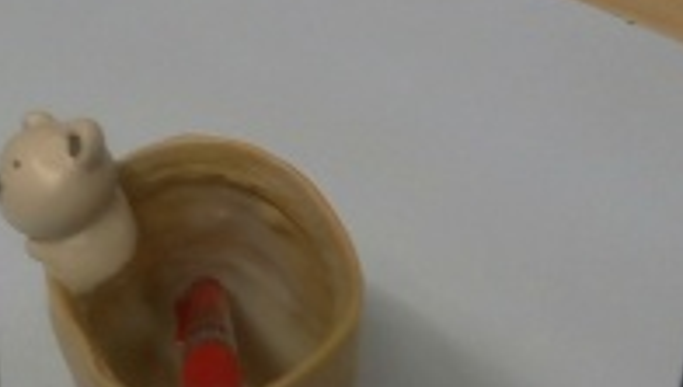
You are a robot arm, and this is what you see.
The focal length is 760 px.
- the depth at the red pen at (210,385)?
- Seen from the camera, the red pen at (210,385) lies at a depth of 12.5 cm.
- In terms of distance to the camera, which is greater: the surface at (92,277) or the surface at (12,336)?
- In terms of distance to the camera, between the surface at (92,277) and the surface at (12,336) the larger belongs to the surface at (12,336).
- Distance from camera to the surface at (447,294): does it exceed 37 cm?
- No
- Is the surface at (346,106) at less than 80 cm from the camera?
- Yes
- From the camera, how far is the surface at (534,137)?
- The z-distance from the camera to the surface at (534,137) is 30.7 cm.
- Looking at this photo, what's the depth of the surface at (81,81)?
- Seen from the camera, the surface at (81,81) lies at a depth of 32.1 cm.
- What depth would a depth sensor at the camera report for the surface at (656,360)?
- The surface at (656,360) has a depth from the camera of 24.4 cm.
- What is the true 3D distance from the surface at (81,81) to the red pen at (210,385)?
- Between the surface at (81,81) and the red pen at (210,385), the distance is 23.0 cm.
